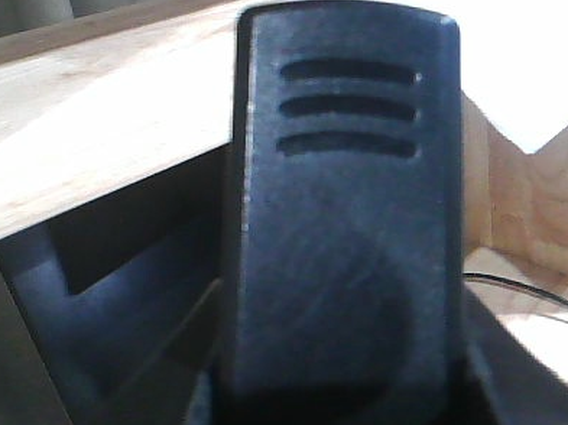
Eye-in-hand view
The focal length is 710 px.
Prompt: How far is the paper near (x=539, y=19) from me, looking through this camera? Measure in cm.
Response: Approx. 41 centimeters

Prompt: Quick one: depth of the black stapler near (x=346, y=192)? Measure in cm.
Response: Approx. 9 centimeters

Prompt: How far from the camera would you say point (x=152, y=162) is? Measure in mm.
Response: Approx. 305 millimeters

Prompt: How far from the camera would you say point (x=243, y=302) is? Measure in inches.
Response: Approx. 4 inches

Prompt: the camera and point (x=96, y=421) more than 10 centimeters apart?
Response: No

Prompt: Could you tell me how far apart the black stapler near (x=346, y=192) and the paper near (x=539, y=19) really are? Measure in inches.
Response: Approx. 14 inches

